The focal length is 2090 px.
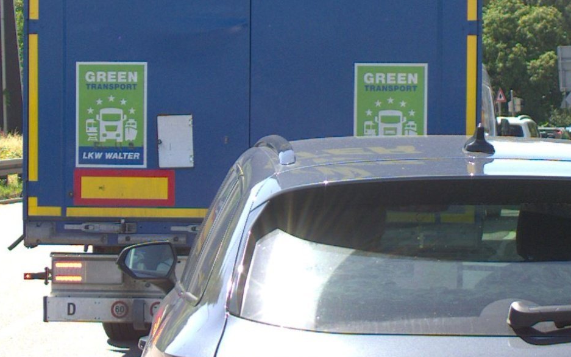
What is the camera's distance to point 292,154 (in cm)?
563

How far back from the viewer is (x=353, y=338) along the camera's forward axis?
4360mm

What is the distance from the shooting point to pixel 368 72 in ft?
37.5

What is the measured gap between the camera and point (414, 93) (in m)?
11.5

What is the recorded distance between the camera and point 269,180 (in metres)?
5.24

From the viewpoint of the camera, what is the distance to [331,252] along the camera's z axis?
4.54m

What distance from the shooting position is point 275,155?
5751 mm

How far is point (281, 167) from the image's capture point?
5.44 meters

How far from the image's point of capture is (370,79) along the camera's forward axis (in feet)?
37.5
